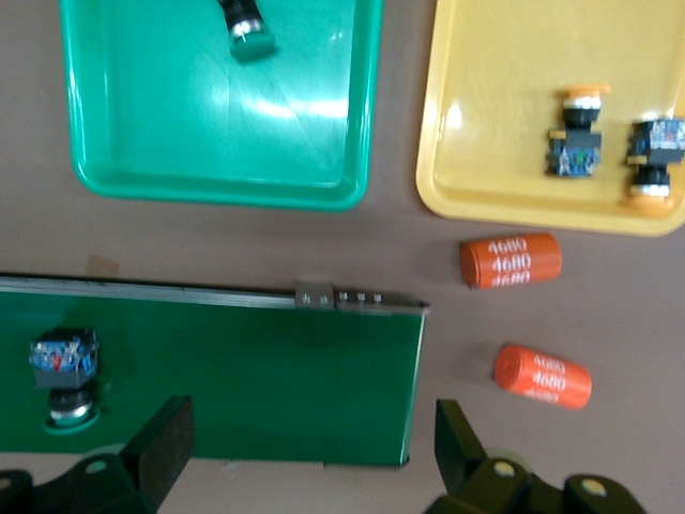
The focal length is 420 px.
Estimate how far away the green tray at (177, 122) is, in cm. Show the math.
Real span ~ 25.3 cm
Edges: (69, 104), (374, 104)
Apparent span = 374 - 69 = 305 px
Depth = focal length * real span / apparent span = 420 * 25.3 / 305 = 34.8 cm
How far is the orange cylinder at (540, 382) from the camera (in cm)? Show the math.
Real span ~ 4.5 cm
Edges: (536, 398), (550, 355)
Apparent span = sqrt((550 - 536)**2 + (398 - 355)**2) = 45 px
Depth = focal length * real span / apparent span = 420 * 4.5 / 45 = 42.0 cm
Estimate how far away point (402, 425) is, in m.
0.38
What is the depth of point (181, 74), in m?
0.36
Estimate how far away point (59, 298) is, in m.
0.33
